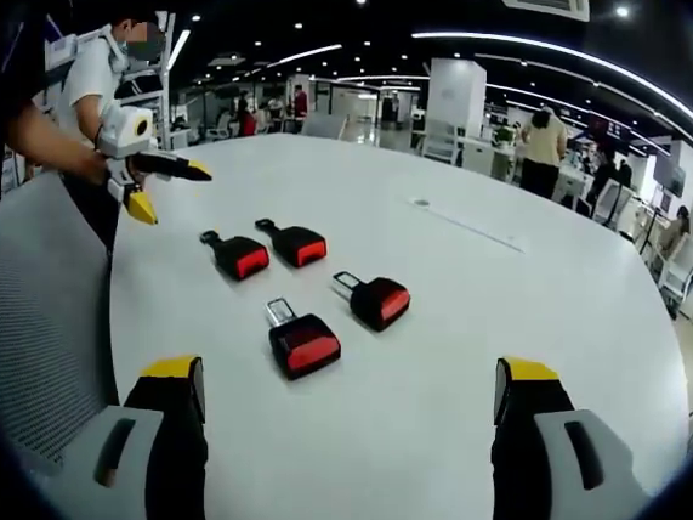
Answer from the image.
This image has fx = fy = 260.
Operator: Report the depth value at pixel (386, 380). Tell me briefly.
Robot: Roughly 20.3cm.
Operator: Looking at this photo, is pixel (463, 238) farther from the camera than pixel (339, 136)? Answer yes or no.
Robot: no
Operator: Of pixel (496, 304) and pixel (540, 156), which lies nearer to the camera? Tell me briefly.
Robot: That's pixel (496, 304).
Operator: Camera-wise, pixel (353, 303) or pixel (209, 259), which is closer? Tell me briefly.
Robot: Pixel (353, 303) sits closer.
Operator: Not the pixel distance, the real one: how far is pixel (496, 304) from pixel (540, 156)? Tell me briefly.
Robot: 247.4cm or so.
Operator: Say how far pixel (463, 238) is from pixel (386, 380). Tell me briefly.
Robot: It's about 34.8cm.
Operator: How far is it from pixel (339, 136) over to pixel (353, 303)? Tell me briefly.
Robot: Just about 139.6cm.
